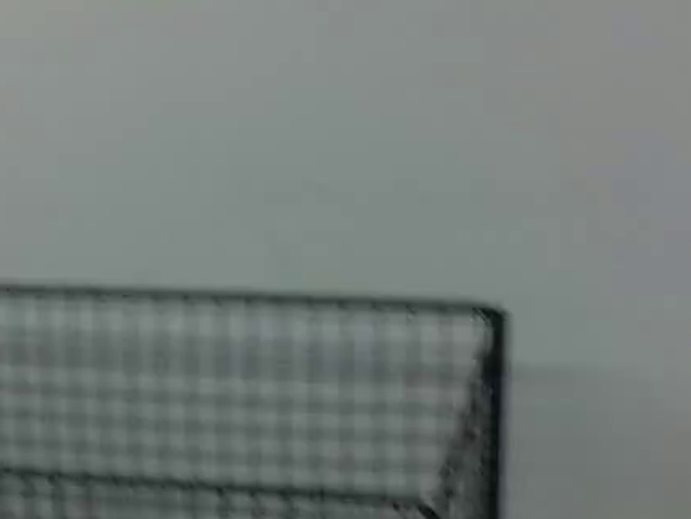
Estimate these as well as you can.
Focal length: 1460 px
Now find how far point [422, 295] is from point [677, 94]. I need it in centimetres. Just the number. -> 12.9
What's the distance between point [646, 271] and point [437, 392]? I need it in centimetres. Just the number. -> 10.2
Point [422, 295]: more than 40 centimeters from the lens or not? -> Yes.
